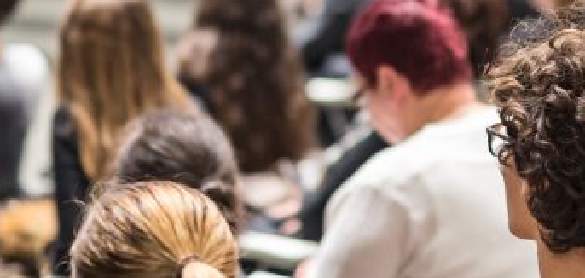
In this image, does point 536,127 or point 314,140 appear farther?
point 314,140

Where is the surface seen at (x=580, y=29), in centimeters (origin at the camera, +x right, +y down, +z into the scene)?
(36, -14, 212)

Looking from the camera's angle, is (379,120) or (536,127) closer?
(536,127)

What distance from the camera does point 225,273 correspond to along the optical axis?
212 centimetres

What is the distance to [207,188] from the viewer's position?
9.21 feet

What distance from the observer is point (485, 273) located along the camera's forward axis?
9.19 feet

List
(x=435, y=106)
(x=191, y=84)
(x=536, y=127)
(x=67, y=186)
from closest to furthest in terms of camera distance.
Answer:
1. (x=536, y=127)
2. (x=435, y=106)
3. (x=67, y=186)
4. (x=191, y=84)

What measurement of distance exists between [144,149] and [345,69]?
3375mm

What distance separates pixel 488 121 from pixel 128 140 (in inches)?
25.1

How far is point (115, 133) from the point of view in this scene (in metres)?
3.99

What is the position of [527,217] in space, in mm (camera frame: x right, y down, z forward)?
(282, 94, 2020)

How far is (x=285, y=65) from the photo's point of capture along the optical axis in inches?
193

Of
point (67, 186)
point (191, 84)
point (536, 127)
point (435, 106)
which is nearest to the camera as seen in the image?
point (536, 127)

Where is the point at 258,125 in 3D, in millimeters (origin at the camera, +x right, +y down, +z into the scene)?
(-97, -39, 4785)

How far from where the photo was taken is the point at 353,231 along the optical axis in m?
2.80

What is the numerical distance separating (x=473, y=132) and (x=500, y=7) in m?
1.72

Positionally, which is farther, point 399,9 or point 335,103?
point 335,103

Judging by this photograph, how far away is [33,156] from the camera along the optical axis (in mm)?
7367

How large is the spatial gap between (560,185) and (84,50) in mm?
2306

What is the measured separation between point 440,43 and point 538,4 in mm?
2224

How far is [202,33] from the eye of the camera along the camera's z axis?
16.0ft

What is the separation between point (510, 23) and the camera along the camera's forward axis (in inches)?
228

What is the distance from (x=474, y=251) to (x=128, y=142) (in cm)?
63
